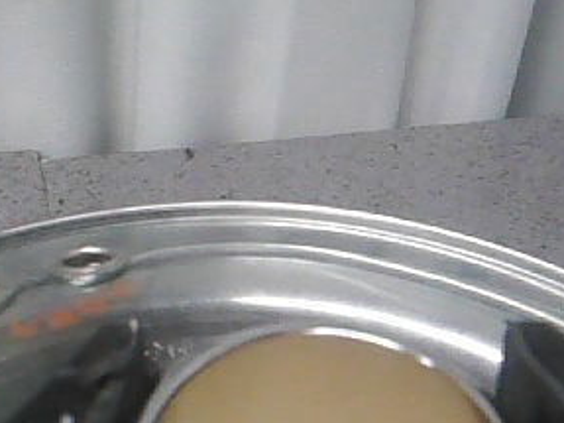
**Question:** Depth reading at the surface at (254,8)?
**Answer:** about 48.0 cm

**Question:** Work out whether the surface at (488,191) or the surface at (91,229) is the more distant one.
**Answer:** the surface at (488,191)

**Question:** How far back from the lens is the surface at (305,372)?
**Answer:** about 10.4 cm

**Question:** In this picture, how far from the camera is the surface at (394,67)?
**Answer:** about 53.1 cm

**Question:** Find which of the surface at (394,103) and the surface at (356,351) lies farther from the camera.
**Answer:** the surface at (394,103)

